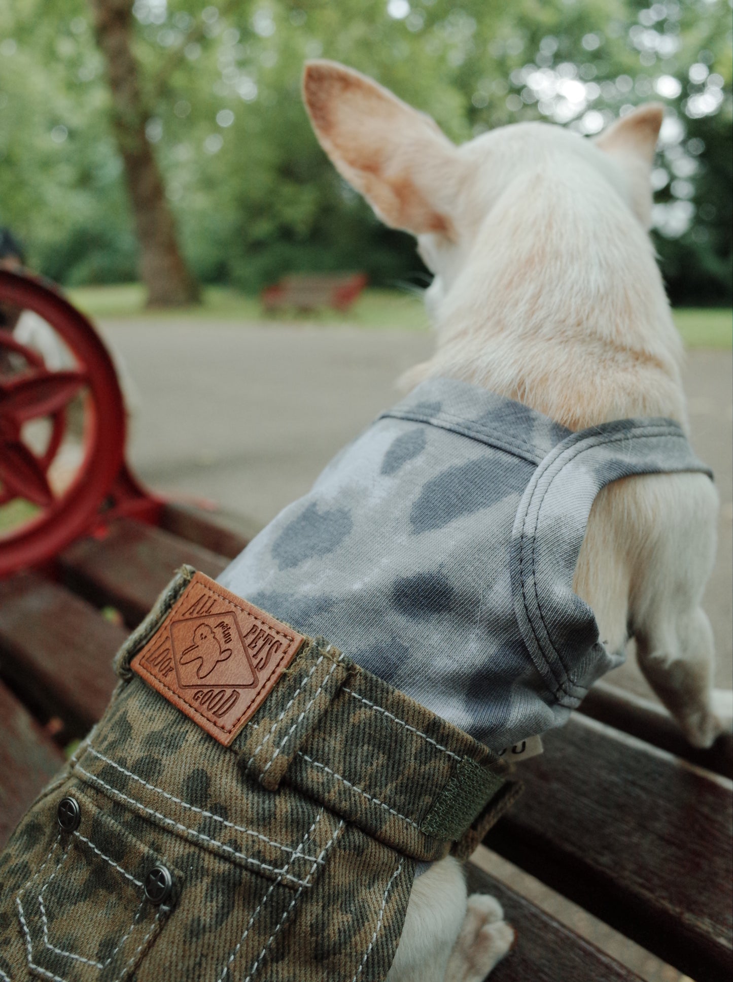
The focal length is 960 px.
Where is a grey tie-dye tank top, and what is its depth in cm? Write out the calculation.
Position in the image: (458, 556)
Opposite edges: (254, 603), (705, 469)
Size in the image = √((705 - 254)² + (603 - 469)²) = 470 px
Physical size ≈ 13.9 cm
Distance = focal length · physical size / size in the image = 960 · 13.9 / 470 = 28.4 cm
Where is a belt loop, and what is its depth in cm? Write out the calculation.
Position in the image: (291, 712)
Opposite edges: (250, 775), (333, 647)
Size in the image = √((333 - 250)² + (775 - 647)²) = 153 px
Physical size ≈ 4.2 cm
Distance = focal length · physical size / size in the image = 960 · 4.2 / 153 = 26.4 cm
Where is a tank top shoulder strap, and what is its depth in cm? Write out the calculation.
Position in the image: (565, 535)
Opposite edges: (536, 665), (624, 419)
Size in the image = √((624 - 536)² + (665 - 419)²) = 261 px
Physical size ≈ 7.7 cm
Distance = focal length · physical size / size in the image = 960 · 7.7 / 261 = 28.3 cm
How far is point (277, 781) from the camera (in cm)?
26.1
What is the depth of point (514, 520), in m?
0.28
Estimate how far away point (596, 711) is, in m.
0.41
